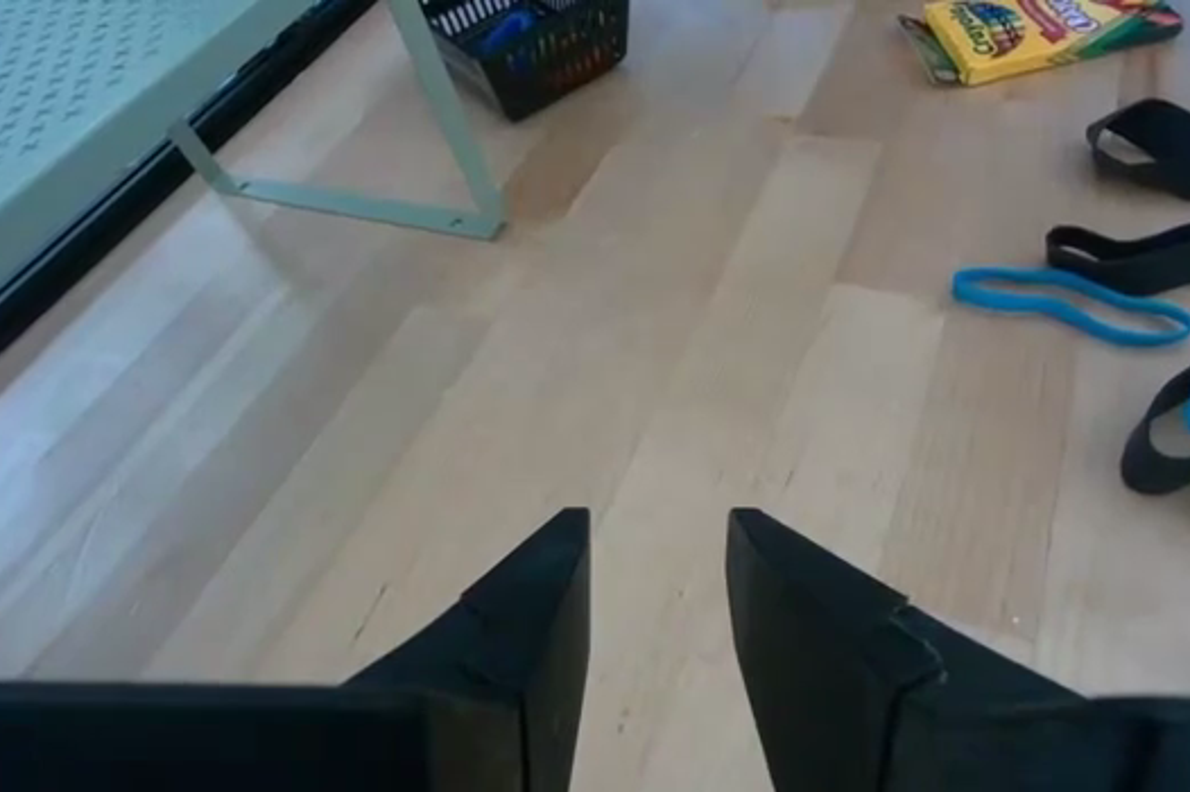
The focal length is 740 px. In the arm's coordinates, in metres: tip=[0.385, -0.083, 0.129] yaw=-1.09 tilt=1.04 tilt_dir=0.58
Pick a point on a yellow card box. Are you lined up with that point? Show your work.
Yellow card box: at (1001, 37)
Where the gripper would land if lowered straight down: (705, 769)
Offset right in the picture ≈ 0.186 m
Offset up in the picture ≈ 0.327 m
Picture right, in the arm's axes = (cos(yaw), sin(yaw)) = (cos(-1.09), sin(-1.09)) = (0.462, -0.887)
Picture up, in the arm's axes = (-sin(yaw), cos(yaw)) = (0.887, 0.462)
Move = offset right × picture right + offset up × picture up = 0.186 × (0.462, -0.887) + 0.327 × (0.887, 0.462) = (0.376, -0.014) m
Target = tip + move = (0.385, -0.083) + (0.376, -0.014) = (0.761, -0.097) m
Length of the move = √(0.376² + (-0.014)²) = 0.376 m
Lined up (within 0.02 m)? 0.376 ≥ 0.02, so no
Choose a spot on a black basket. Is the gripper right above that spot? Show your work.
Black basket: at (523, 71)
Where the gripper would land if lowered straight down: (705, 769)
Offset right in the picture ≈ -0.063 m
Offset up in the picture ≈ 0.366 m
Picture right, in the arm's axes = (cos(yaw), sin(yaw)) = (cos(-1.09), sin(-1.09)) = (0.462, -0.887)
Picture up, in the arm's axes = (-sin(yaw), cos(yaw)) = (0.887, 0.462)
Move = offset right × picture right + offset up × picture up = -0.063 × (0.462, -0.887) + 0.366 × (0.887, 0.462) = (0.296, 0.225) m
Target = tip + move = (0.385, -0.083) + (0.296, 0.225) = (0.681, 0.142) m
Length of the move = √(0.296² + 0.225²) = 0.372 m
Lined up (within 0.02 m)? 0.372 ≥ 0.02, so no
